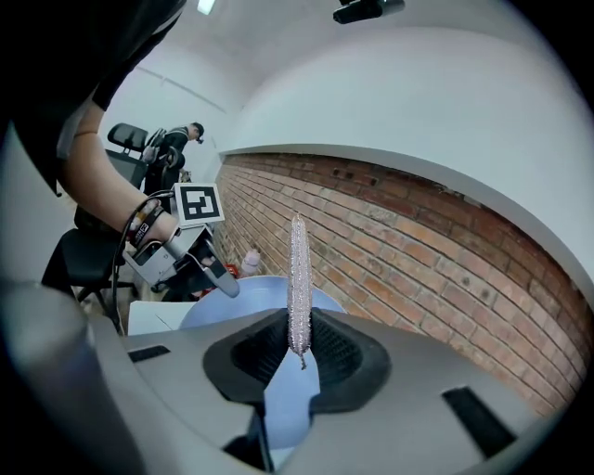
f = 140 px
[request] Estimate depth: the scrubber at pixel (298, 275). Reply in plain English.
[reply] The estimated depth of the scrubber at pixel (298, 275) from the camera is 11.4 centimeters.
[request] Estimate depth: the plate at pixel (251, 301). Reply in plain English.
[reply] The estimated depth of the plate at pixel (251, 301) from the camera is 23.4 centimeters.
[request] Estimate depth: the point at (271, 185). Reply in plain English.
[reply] The estimated depth of the point at (271, 185) from the camera is 95.0 centimeters.
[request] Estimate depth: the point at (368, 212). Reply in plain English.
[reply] The estimated depth of the point at (368, 212) from the camera is 50.1 centimeters.
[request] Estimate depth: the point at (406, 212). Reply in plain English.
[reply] The estimated depth of the point at (406, 212) from the camera is 41.1 centimeters.
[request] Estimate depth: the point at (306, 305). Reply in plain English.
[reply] The estimated depth of the point at (306, 305) from the camera is 10.3 centimeters.
